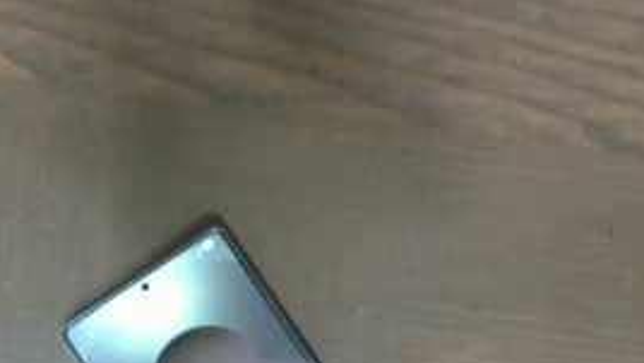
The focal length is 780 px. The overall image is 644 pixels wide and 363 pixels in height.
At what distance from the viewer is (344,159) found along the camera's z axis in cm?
34.3

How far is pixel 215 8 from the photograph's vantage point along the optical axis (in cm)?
34.6

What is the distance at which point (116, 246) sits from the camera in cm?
31.5

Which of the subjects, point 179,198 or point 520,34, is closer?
point 179,198

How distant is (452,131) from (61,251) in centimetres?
17.7

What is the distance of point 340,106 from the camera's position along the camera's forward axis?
1.140 feet

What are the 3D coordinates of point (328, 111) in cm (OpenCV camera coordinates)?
(0.1, -3.0, 34.6)

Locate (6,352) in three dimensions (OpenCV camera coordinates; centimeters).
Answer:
(-12.7, 6.8, 29.7)

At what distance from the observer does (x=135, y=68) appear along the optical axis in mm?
333

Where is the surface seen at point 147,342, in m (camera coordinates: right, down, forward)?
(-0.069, 0.064, 0.301)

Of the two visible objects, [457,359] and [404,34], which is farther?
[404,34]

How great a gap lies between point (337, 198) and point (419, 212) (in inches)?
1.41

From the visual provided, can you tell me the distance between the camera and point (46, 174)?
0.32m

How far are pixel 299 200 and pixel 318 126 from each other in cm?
3.4

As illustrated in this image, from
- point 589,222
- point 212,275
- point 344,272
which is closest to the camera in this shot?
point 212,275

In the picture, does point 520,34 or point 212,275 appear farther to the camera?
point 520,34

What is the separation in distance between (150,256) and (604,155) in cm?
20.6

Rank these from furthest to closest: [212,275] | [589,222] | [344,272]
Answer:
[589,222]
[344,272]
[212,275]

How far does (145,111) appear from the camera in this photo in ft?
1.08

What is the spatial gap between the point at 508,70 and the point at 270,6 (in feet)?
0.36

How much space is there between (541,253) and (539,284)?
0.01m

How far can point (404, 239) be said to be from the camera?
34.1 cm

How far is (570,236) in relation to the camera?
1.167 feet
